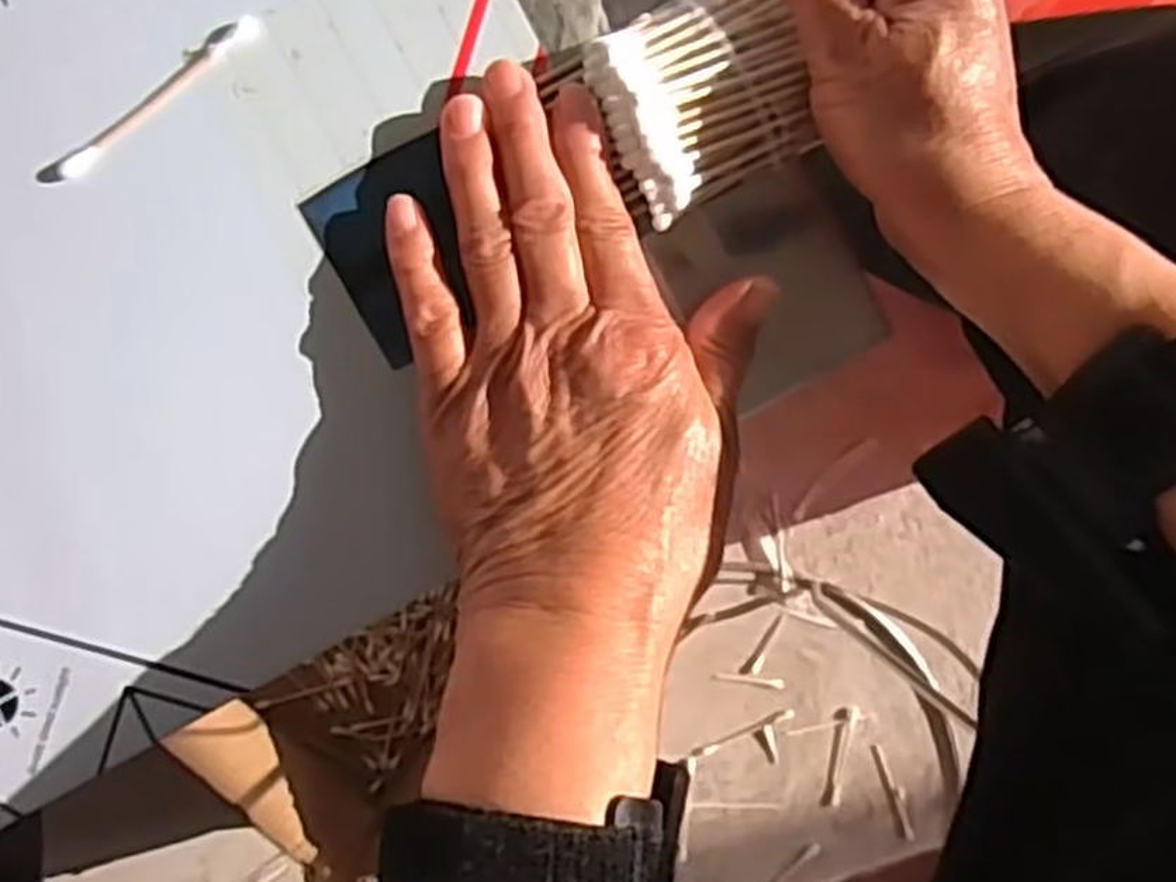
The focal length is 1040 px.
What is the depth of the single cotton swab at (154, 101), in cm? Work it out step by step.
Endpoints: (48, 183), (257, 17)
Actual span ≈ 8.1 cm
Span in pixels = √((257 - 48)² + (183 - 17)²) = 267 px
Distance from the camera = focal length × actual span / span in pixels = 1040 × 8.1 / 267 = 31.6 cm
